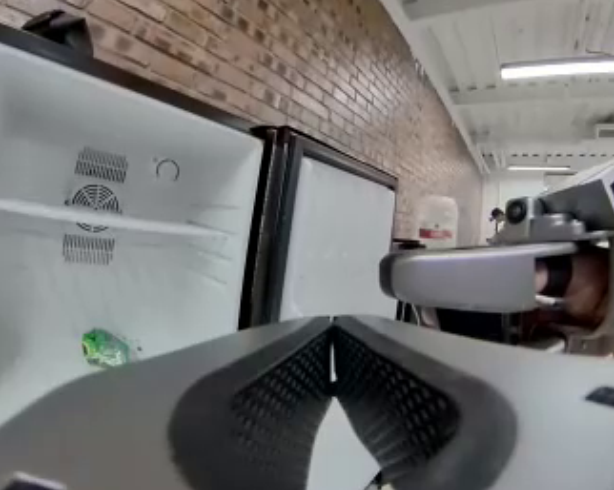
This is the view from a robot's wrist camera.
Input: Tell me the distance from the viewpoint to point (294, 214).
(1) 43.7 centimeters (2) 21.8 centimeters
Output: (1) 43.7 centimeters
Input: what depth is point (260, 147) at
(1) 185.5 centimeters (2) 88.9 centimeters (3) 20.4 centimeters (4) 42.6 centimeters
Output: (4) 42.6 centimeters
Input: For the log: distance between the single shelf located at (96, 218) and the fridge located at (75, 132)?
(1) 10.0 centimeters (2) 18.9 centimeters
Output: (2) 18.9 centimeters
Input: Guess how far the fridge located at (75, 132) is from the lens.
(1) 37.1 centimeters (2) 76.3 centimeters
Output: (1) 37.1 centimeters
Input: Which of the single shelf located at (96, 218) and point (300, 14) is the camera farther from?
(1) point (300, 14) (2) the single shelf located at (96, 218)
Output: (1) point (300, 14)
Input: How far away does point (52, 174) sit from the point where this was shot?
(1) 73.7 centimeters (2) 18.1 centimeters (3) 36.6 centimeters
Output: (3) 36.6 centimeters
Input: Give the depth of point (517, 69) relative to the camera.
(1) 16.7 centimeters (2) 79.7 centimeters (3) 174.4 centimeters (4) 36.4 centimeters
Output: (3) 174.4 centimeters
